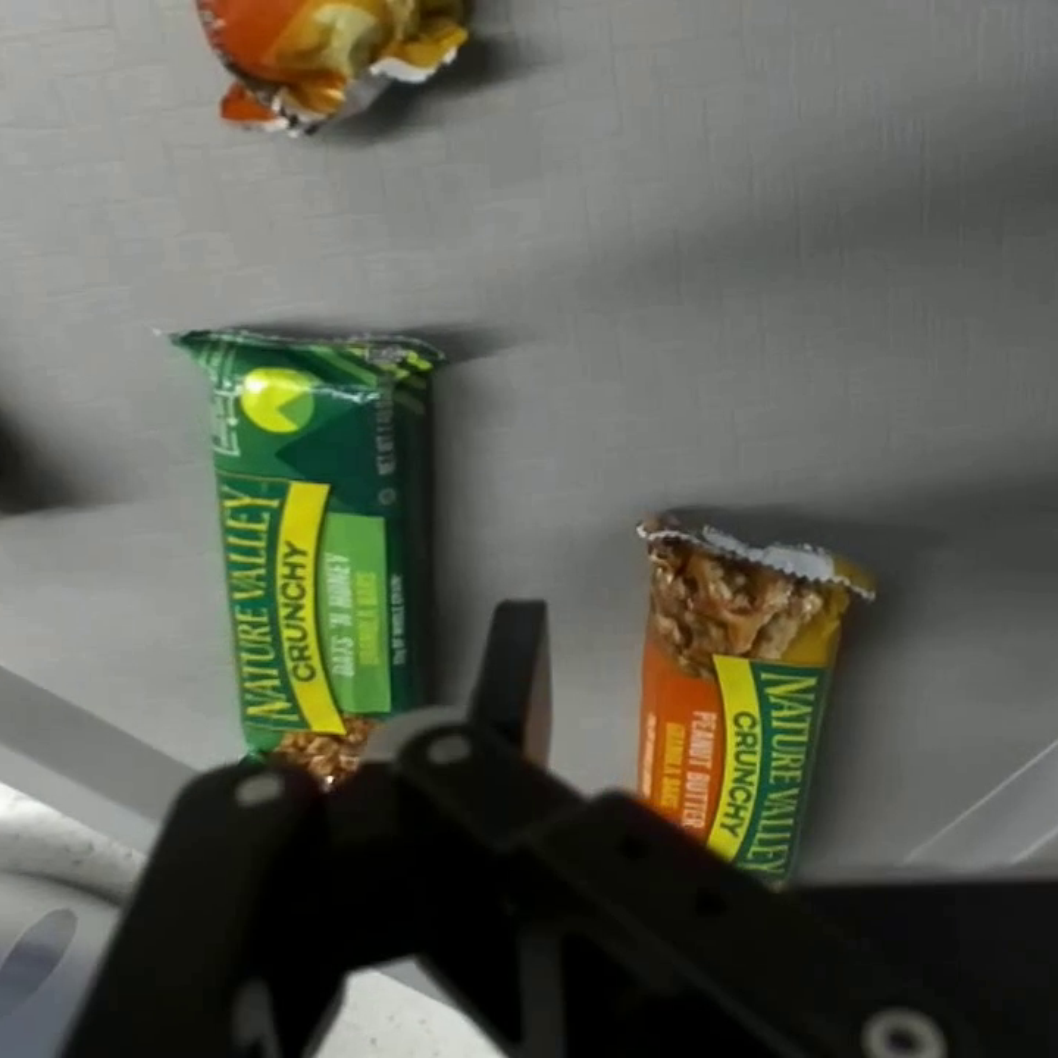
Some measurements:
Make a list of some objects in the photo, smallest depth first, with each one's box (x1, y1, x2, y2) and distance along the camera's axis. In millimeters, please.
green granola bar: [172, 331, 442, 752]; 215 mm
orange snack bag: [638, 517, 874, 883]; 230 mm

